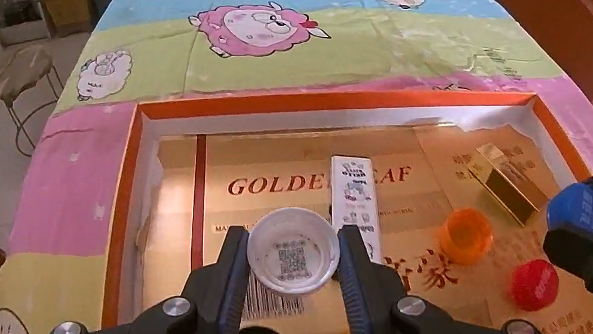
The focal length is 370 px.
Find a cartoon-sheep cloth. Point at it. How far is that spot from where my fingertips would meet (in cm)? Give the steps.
Where the fingertips would meet: pixel (294, 237), depth ≈ 13.1 cm
Cartoon-sheep cloth: pixel (299, 35), depth ≈ 33.6 cm
Forward = object depth − fingertip depth = 33.6 − 13.1 = 20.5 cm
Right of the fingertips ≈ 0.4 cm
Down from the fingertips ≈ -13.4 cm
Total distance = √(forward² + right² + down²) = √(20.5² + 0.4² + (-13.4)²) = 24.5 cm
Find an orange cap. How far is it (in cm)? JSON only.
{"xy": [469, 236], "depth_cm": 18.4}
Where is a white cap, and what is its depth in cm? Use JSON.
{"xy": [293, 257], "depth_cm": 11.5}
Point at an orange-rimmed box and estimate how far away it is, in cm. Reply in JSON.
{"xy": [123, 202], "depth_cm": 17.1}
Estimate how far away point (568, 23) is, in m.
0.542
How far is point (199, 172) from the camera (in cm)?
21.5
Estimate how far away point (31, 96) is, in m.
1.175
